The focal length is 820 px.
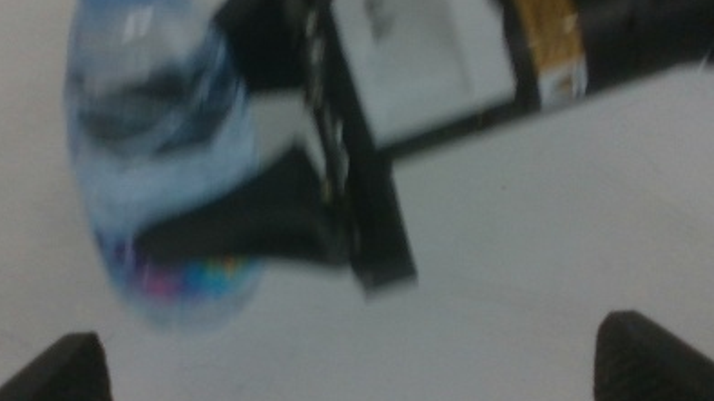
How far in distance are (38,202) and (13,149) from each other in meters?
0.04

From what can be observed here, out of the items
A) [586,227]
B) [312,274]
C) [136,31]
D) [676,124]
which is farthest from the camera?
[676,124]

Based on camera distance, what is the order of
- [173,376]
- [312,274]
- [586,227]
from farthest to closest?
[586,227] > [312,274] > [173,376]

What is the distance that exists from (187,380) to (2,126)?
0.19 meters

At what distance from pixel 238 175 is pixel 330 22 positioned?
0.194 ft

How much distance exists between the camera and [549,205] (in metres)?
0.46

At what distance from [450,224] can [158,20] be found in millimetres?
243

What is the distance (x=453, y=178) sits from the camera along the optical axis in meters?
0.47

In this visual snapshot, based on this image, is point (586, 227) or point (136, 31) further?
point (586, 227)

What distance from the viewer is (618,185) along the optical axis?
47.8 cm

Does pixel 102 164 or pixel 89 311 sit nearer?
pixel 102 164

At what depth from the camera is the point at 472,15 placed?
0.791 ft

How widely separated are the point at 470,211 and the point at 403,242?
0.644ft

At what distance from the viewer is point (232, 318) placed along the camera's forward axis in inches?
15.48

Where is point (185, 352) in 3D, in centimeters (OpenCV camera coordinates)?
(-7.9, 7.0, 37.9)

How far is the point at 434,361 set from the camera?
0.39 m

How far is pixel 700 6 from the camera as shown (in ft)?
0.86

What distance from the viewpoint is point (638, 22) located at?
0.26m

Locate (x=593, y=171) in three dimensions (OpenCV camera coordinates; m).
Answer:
(0.138, -0.017, 0.483)

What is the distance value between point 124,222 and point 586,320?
0.831ft

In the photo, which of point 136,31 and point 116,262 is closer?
point 136,31

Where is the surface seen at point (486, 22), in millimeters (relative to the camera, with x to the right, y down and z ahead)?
(39, -53, 245)

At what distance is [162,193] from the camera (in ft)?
0.82
